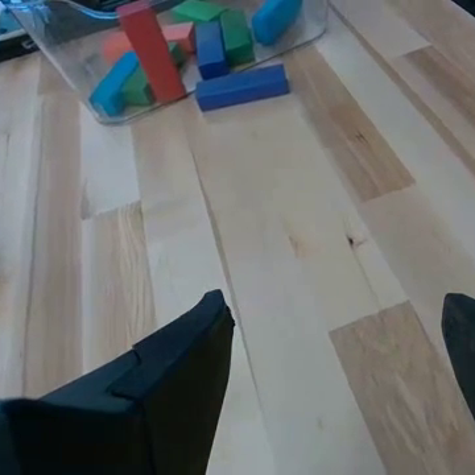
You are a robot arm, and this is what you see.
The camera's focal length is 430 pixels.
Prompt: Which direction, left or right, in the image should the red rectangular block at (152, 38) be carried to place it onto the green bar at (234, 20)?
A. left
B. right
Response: B

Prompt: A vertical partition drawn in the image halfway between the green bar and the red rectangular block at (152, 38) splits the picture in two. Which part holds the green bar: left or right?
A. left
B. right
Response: B

